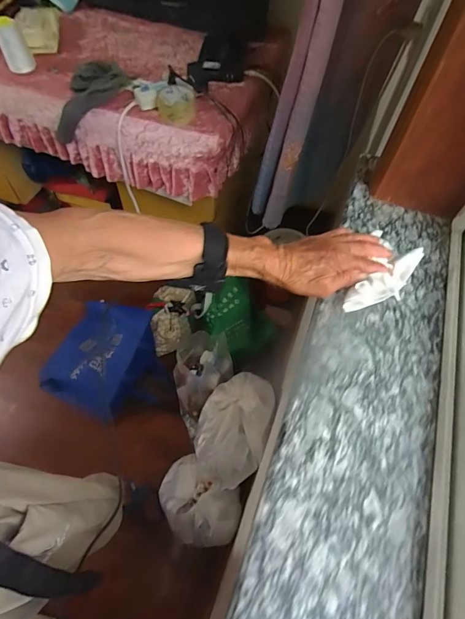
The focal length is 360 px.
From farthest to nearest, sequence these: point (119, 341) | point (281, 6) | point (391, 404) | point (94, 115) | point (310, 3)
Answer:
point (119, 341)
point (281, 6)
point (94, 115)
point (310, 3)
point (391, 404)

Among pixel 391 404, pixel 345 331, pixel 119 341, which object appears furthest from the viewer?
pixel 119 341

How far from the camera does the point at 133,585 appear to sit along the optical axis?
132.9 centimetres

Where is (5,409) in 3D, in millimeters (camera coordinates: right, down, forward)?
(-751, 330, 1207)

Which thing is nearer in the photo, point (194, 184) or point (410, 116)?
point (410, 116)

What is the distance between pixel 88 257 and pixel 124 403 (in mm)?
996

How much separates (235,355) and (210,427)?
0.888 feet

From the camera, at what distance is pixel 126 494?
1048mm

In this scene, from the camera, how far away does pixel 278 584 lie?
0.285 m

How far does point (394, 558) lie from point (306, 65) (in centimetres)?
67.2

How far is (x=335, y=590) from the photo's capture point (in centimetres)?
28.4

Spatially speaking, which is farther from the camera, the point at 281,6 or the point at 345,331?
the point at 281,6

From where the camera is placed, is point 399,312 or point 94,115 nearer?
point 399,312

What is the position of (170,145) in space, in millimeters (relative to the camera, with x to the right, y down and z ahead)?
(-140, -374, 830)

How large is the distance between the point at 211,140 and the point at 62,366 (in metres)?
0.866

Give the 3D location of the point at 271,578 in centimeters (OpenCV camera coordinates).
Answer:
(3.1, 21.2, 28.7)

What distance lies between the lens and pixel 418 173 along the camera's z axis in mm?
465

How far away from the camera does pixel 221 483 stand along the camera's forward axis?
97.8 cm

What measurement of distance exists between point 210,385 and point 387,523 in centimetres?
82.5

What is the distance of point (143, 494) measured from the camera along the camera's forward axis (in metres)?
1.047

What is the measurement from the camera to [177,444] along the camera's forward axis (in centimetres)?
124.2

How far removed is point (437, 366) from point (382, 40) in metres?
0.588

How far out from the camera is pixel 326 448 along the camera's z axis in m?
0.338
